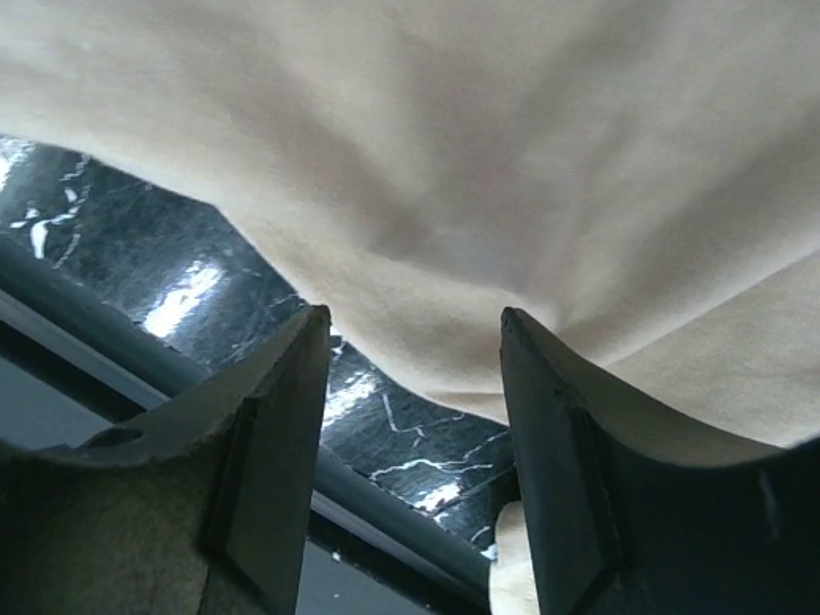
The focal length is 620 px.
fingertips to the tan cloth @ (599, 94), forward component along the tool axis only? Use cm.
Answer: 3.5cm
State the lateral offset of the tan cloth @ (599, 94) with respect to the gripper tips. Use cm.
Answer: 4.3cm to the right
